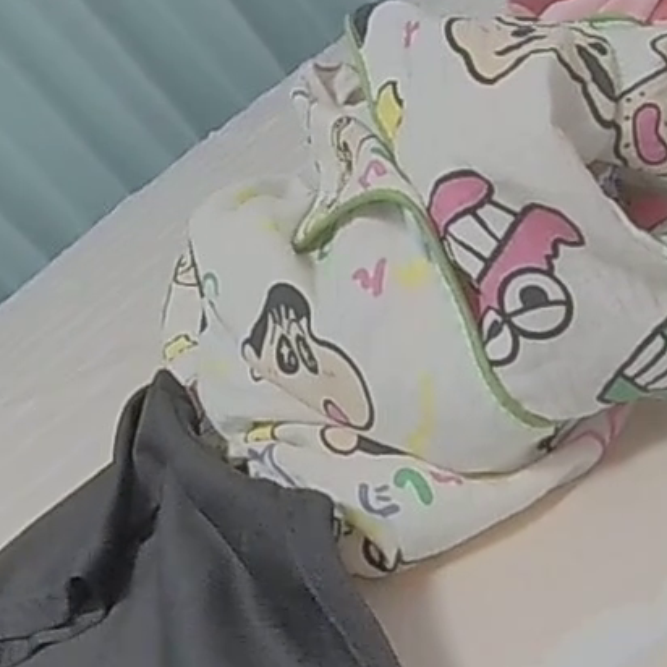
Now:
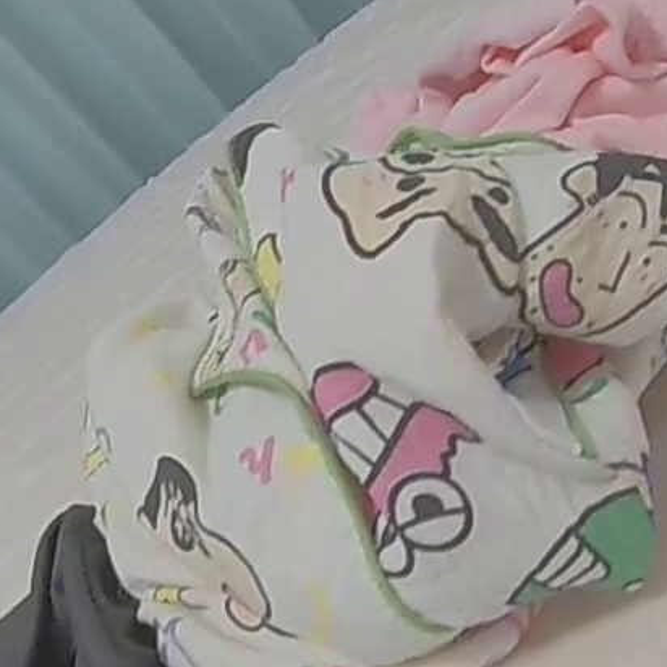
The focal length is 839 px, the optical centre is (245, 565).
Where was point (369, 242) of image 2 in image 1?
[489, 71]
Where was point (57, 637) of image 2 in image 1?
[138, 494]
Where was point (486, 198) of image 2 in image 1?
[588, 48]
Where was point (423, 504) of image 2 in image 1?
[529, 294]
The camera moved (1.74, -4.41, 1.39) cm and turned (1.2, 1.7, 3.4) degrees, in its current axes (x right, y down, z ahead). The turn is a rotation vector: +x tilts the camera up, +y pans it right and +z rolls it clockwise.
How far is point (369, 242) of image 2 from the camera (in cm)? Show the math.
Same point in image 1: (489, 71)
Lens distortion: too large to triangulate
Estimated depth: about 15.0 cm
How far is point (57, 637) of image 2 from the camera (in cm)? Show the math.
Same point in image 1: (138, 494)
Lens distortion: small
Without the rotation = (138, 494) rotated by (-1.2, -1.7, -3.4) degrees = (109, 519)
Shift in y = 519 - 637 = -118 px
Pixels from centre = 519 - 565 = -46 px
Depth = (focal length * move down - pixels from centre * move ahead) / shift = (839 * (-4.41) - (-46) * 1.39) / (-118) = (-3699.99 - (-63.94)) / (-118) = -3636.05 / (-118) = 30.8 cm
